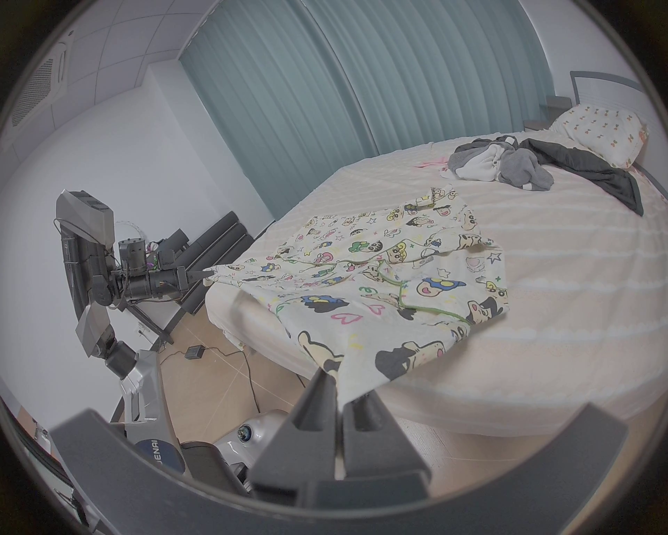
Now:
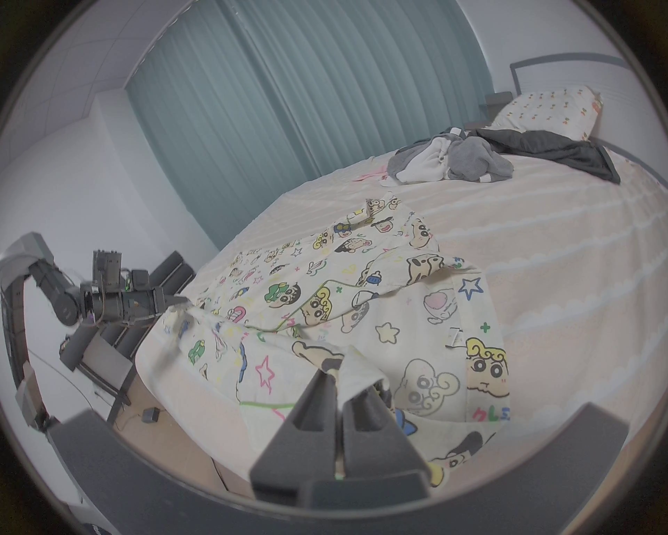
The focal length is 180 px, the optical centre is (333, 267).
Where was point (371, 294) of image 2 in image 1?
[433, 251]
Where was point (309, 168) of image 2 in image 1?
[367, 143]
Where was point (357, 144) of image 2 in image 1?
[417, 126]
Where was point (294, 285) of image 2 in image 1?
[377, 242]
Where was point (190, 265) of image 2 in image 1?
[244, 225]
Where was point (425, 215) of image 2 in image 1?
[474, 208]
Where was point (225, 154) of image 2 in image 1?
[286, 124]
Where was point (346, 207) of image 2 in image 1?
[411, 191]
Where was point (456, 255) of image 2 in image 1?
[490, 238]
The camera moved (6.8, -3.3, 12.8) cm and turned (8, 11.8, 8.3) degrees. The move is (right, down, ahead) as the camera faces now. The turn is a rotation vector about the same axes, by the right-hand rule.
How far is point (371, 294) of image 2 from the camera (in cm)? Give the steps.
Same point in image 1: (433, 251)
Lens distortion: too large to triangulate
Estimated depth: about 19.1 cm
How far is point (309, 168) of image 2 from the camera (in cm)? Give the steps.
Same point in image 1: (367, 143)
Lens distortion: too large to triangulate
Estimated depth: about 144.6 cm
